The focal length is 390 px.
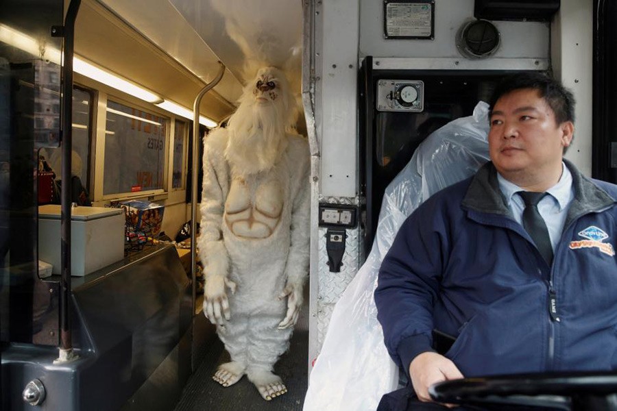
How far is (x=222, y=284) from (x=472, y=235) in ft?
6.17

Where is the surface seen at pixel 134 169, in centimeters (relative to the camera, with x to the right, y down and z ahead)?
(-207, -43, 461)

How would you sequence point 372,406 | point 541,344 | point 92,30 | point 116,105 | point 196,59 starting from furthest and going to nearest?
1. point 116,105
2. point 196,59
3. point 92,30
4. point 372,406
5. point 541,344

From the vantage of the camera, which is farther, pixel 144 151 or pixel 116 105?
pixel 144 151

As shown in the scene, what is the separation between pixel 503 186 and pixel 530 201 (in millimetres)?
105

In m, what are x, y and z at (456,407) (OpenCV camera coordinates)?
(0.43, 0.58, 1.12)

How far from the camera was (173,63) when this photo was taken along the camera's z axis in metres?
3.42

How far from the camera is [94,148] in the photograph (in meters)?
3.74

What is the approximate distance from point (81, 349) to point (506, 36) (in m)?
2.36

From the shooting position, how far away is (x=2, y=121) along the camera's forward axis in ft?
5.01

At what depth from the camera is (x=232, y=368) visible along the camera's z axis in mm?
2955

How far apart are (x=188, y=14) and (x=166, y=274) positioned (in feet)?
5.43

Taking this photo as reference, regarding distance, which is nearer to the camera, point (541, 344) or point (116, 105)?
point (541, 344)

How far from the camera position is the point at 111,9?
240 centimetres

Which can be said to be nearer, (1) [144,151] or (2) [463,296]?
(2) [463,296]

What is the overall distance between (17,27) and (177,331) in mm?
1958

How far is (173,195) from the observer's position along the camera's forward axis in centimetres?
579

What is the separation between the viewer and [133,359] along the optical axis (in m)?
2.03

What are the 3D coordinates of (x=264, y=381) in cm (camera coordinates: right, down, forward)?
(-32, 128, 283)

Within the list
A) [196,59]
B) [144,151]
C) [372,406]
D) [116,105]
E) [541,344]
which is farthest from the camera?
[144,151]

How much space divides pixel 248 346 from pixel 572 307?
2.36 m

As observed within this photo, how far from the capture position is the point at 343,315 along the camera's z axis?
1.56 m

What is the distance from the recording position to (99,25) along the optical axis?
8.35 ft
